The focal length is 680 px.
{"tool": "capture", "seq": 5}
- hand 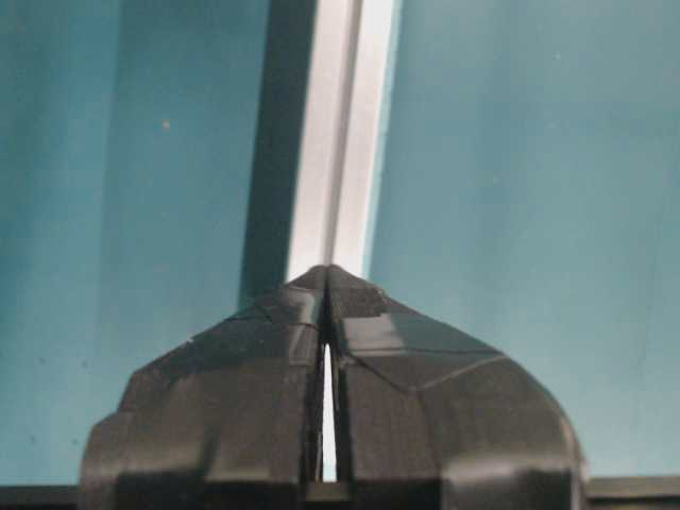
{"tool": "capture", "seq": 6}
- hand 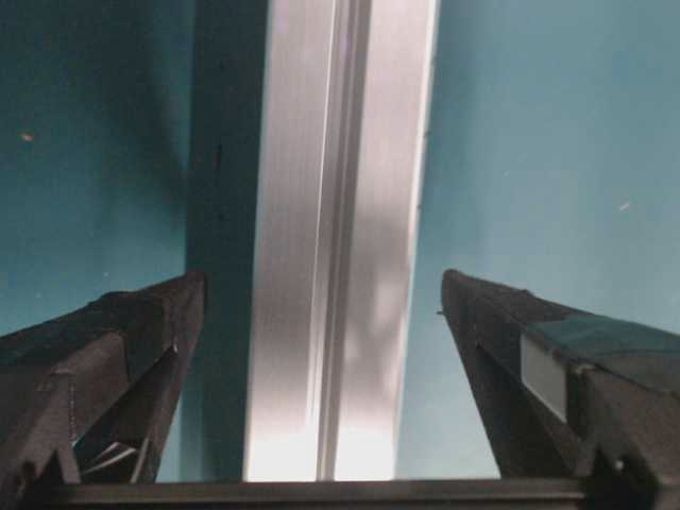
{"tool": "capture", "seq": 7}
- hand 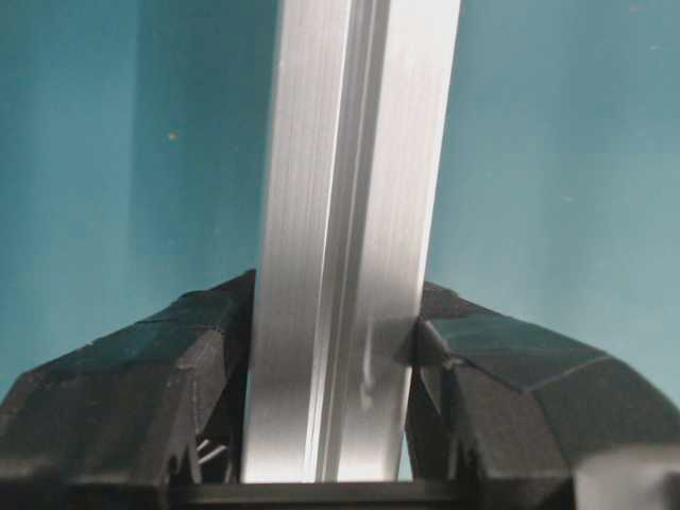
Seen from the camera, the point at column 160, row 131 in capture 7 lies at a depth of 0.268 metres.
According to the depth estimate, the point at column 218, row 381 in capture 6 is 0.189 metres from the camera.
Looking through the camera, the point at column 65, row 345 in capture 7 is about 0.285 metres away.
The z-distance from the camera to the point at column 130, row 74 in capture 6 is 0.174 metres.
